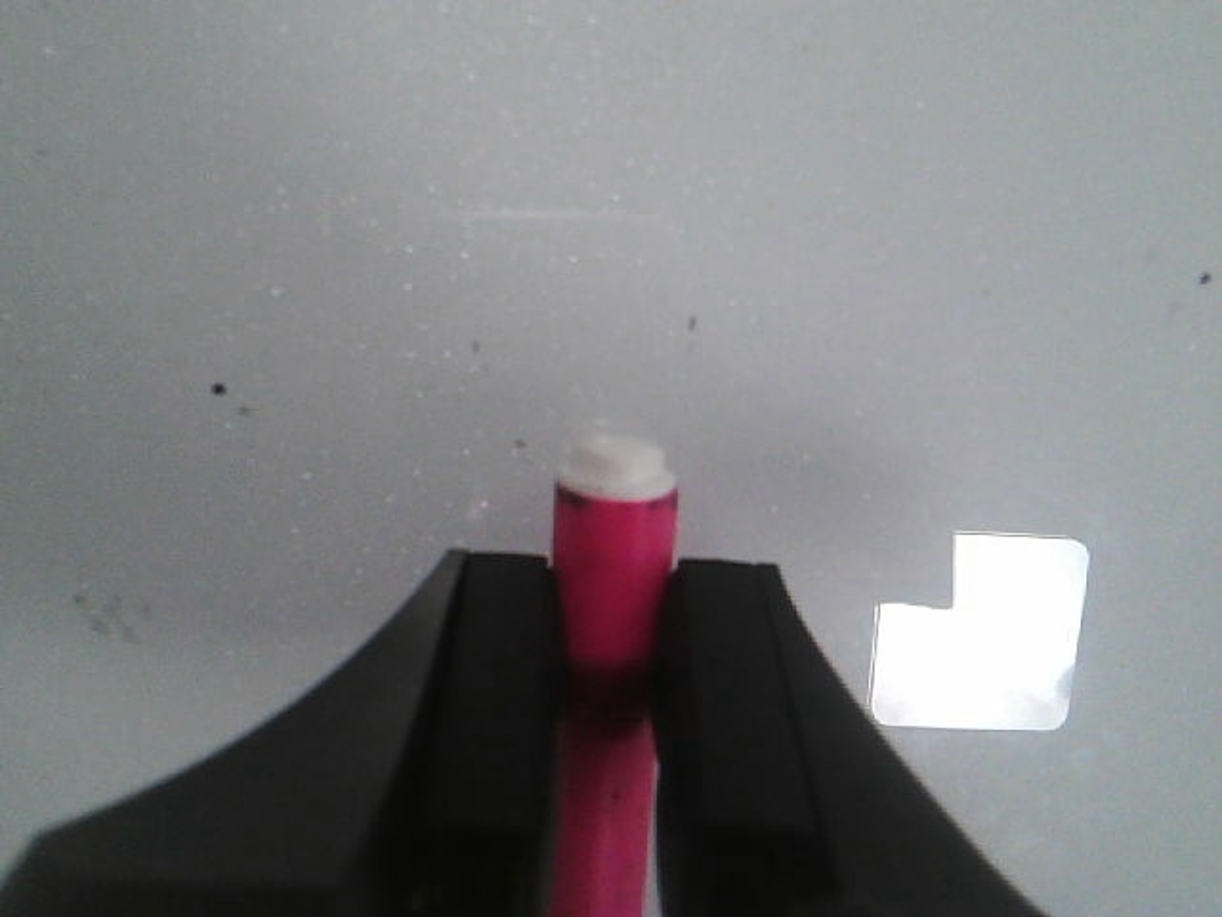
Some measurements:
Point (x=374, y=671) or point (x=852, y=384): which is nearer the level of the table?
The one that's lower is point (x=852, y=384).
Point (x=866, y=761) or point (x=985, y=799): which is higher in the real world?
The one that's higher is point (x=866, y=761).
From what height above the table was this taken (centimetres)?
The lens's height over the table is 13.0 centimeters.
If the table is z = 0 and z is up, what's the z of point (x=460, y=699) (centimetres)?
Measured up from the table, point (x=460, y=699) is at 4.7 centimeters.
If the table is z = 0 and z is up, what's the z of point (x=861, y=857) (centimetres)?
Measured up from the table, point (x=861, y=857) is at 6.5 centimeters.
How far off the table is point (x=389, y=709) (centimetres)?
Point (x=389, y=709) is 5.2 centimeters above the table.
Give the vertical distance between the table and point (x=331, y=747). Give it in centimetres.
Measured up from the table, point (x=331, y=747) is at 5.8 centimeters.
